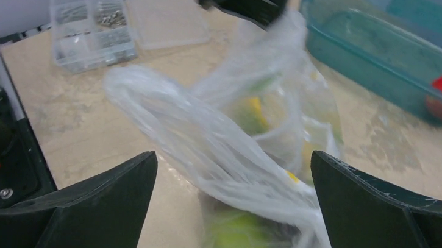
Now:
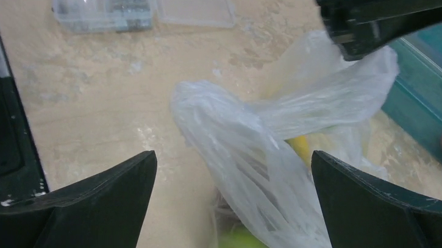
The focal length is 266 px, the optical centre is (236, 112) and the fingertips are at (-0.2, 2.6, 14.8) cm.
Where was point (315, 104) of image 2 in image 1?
[234, 66]
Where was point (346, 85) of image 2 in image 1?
[257, 46]
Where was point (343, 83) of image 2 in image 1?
[255, 46]
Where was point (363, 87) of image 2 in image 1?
[271, 44]
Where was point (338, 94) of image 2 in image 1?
[251, 54]
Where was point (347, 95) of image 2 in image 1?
[258, 53]
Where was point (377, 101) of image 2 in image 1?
[285, 52]
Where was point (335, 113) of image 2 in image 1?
[250, 69]
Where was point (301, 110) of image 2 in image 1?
[224, 74]
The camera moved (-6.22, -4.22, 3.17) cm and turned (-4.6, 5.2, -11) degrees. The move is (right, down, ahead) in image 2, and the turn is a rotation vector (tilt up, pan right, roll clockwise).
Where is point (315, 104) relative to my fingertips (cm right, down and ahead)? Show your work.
Match in image 1: (234, 66)
Lens distortion: small
Without the rotation = (234, 66) rotated by (4.6, -5.2, 11) degrees = (221, 42)
Disparity in x = 221 - 315 = -94 px
Pixels from centre = 221 - 236 = -15 px
Depth = (focal length * move right - pixels from centre * move ahead) / disparity = (266 * (-6.22) - (-15) * 3.17) / (-94) = (-1654.52 - (-47.55)) / (-94) = -1606.97 / (-94) = 17.1 cm
Right of the camera = (x - centre x) * depth / focal length = (315 - 236) * 17.1 / 266 = 5.1 cm
Down from the camera = (y - centre y) * depth / focal length = (104 - 112) * 17.1 / 266 = -0.5 cm
From the fingertips = (right, down, depth) - fingertips = (5.1, -0.5, 17.1) - (-0.2, 2.6, 14.8) = (5.3, -3.1, 2.3) cm
Would closing now pinch that exact spot? no
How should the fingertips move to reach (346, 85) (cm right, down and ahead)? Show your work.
Match in image 1: (257, 46)
Lens distortion: small
Without the rotation = (257, 46) rotated by (4.6, -5.2, 11) degrees = (248, 26)
Disparity in x = 248 - 346 = -98 px
Pixels from centre = 248 - 236 = 12 px
Depth = (focal length * move right - pixels from centre * move ahead) / disparity = (266 * (-6.22) - 12 * 3.17) / (-98) = (-1654.52 - 38.04) / (-98) = -1692.56 / (-98) = 17.3 cm
Right of the camera = (x - centre x) * depth / focal length = (346 - 236) * 17.3 / 266 = 7.2 cm
Down from the camera = (y - centre y) * depth / focal length = (85 - 112) * 17.3 / 266 = -1.8 cm
From the fingertips = (right, down, depth) - fingertips = (7.2, -1.8, 17.3) - (-0.2, 2.6, 14.8) = (7.4, -4.4, 2.5) cm
Would closing now pinch that exact spot? no
